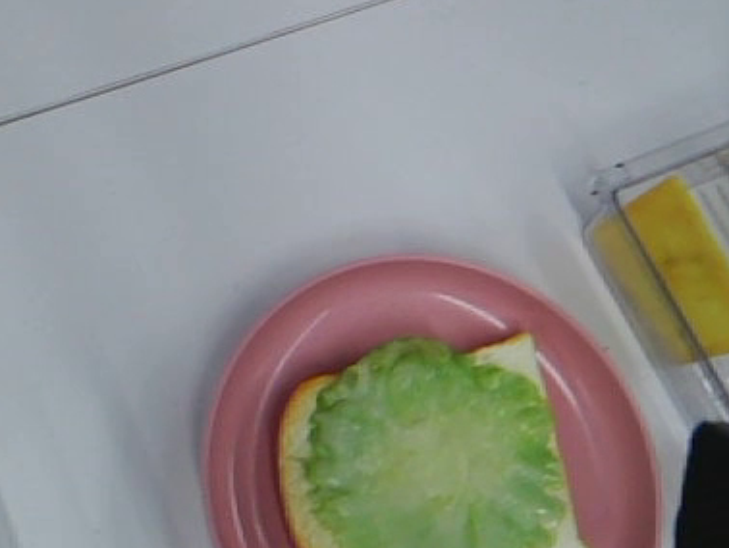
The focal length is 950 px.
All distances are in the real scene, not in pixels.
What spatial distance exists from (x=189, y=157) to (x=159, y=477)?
6.35 inches

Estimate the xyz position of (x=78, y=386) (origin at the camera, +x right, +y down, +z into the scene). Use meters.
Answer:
(-0.134, 0.053, 0.441)

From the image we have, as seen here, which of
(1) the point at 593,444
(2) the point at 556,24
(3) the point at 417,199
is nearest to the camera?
(1) the point at 593,444

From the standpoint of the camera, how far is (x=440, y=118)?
52.0 centimetres

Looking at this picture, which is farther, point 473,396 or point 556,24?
point 556,24

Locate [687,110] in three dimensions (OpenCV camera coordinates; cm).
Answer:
(18.1, -9.2, 55.2)

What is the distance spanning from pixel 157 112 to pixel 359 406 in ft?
0.61

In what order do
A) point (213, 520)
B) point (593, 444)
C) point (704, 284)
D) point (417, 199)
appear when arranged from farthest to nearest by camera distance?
1. point (417, 199)
2. point (593, 444)
3. point (704, 284)
4. point (213, 520)

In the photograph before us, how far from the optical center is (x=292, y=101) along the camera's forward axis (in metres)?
0.51

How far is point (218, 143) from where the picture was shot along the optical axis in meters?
0.49

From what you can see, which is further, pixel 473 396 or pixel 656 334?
pixel 656 334

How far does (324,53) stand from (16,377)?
23.4cm

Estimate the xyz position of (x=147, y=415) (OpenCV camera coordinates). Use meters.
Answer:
(-0.102, 0.067, 0.444)

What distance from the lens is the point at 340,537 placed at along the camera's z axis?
0.42 metres

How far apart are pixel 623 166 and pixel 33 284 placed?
0.30 meters

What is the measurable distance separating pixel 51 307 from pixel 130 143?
0.307ft

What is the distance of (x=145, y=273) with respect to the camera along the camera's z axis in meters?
0.46

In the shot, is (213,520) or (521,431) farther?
(521,431)

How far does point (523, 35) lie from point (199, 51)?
0.18 m

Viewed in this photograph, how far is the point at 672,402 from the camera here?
49.8cm

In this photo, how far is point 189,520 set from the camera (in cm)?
43.5

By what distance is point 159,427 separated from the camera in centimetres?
44.3

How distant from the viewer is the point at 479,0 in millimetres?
546
